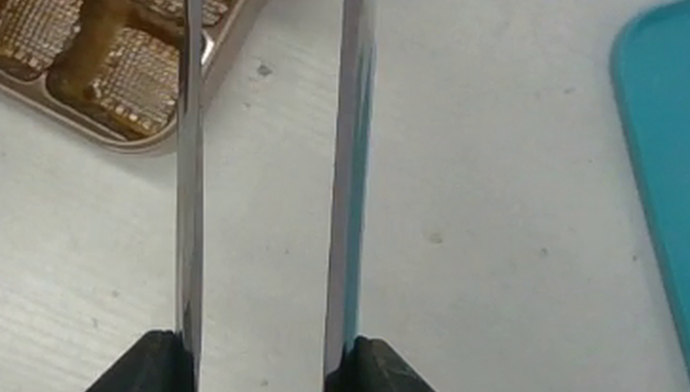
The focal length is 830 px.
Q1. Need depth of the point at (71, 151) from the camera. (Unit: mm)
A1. Approximately 312 millimeters

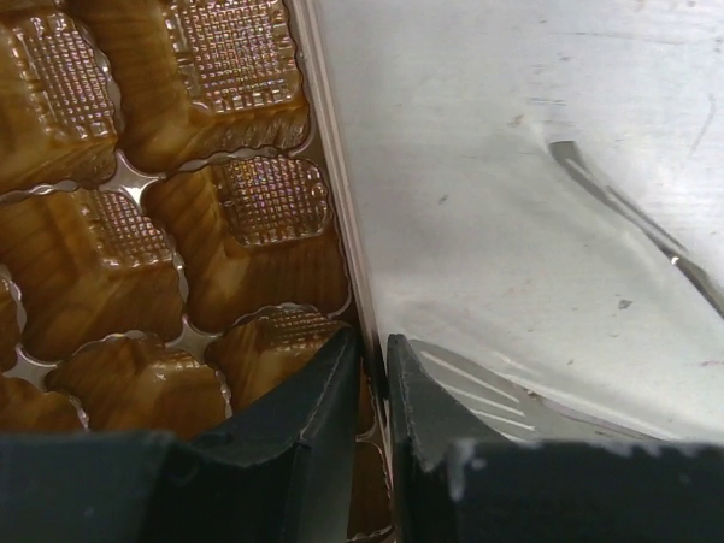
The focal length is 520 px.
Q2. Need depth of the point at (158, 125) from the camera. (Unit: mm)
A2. Approximately 146 millimeters

